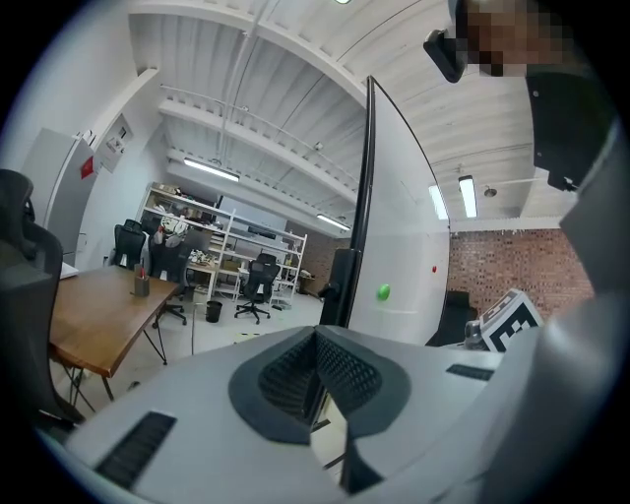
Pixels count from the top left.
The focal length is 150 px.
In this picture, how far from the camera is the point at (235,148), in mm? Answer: 2664 mm
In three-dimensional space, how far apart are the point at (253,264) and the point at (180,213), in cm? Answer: 266.4 cm
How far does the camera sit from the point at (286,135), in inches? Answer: 89.0 in
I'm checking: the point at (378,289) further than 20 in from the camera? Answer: No
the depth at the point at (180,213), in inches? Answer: 120.4 in
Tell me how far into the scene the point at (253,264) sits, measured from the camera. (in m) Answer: 2.838 m
